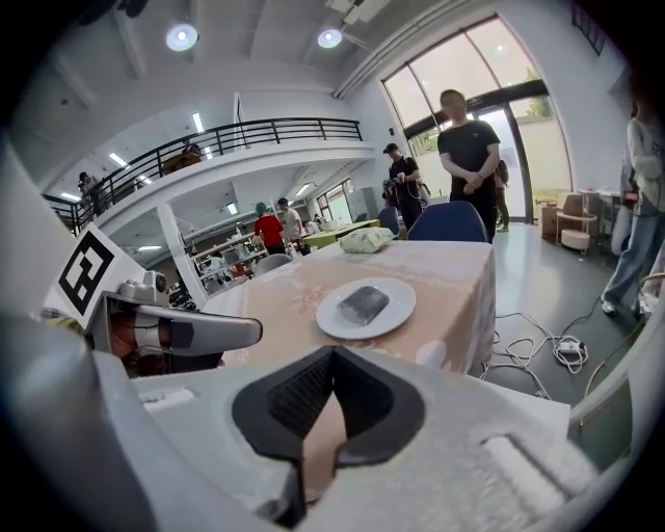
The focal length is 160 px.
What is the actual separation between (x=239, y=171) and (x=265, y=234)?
145.7 cm

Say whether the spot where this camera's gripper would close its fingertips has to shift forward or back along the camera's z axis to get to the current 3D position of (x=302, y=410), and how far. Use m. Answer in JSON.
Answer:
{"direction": "back", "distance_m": 0.039}

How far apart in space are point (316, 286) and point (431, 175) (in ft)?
14.29

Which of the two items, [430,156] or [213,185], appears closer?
[213,185]

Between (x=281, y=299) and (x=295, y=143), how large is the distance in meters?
3.81

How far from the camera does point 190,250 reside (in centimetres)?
314.0

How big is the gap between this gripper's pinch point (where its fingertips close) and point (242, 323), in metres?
0.07

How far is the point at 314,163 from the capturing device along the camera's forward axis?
3.25 m

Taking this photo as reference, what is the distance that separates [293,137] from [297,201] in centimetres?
202.2

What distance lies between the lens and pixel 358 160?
3811 millimetres

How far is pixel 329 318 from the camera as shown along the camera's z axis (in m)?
0.22

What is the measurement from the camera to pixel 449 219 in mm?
677

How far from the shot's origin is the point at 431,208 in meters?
0.78

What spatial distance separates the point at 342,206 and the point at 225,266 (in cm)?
377.0

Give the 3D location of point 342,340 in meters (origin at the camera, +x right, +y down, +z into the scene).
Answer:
(0.011, 0.091, 0.184)

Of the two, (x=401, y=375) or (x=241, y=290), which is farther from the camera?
(x=241, y=290)

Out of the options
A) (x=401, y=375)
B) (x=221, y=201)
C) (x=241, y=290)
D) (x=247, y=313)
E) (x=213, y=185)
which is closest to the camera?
(x=401, y=375)

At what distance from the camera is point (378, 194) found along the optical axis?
434.0cm

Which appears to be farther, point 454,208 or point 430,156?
point 430,156

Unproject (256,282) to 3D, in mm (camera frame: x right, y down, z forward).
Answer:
(-310, 60, 592)

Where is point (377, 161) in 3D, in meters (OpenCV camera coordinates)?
(1.250, -2.988, 3.867)

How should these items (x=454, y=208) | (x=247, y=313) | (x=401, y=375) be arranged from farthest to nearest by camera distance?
(x=454, y=208), (x=247, y=313), (x=401, y=375)

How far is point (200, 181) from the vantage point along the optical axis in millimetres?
2151

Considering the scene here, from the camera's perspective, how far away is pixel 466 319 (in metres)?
0.17

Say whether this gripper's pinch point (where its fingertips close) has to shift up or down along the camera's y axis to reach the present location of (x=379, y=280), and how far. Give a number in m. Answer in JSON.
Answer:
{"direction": "up", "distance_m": 0.029}

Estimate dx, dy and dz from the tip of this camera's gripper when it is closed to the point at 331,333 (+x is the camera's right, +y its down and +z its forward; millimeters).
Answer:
(5, 30, 83)

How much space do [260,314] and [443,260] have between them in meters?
0.40
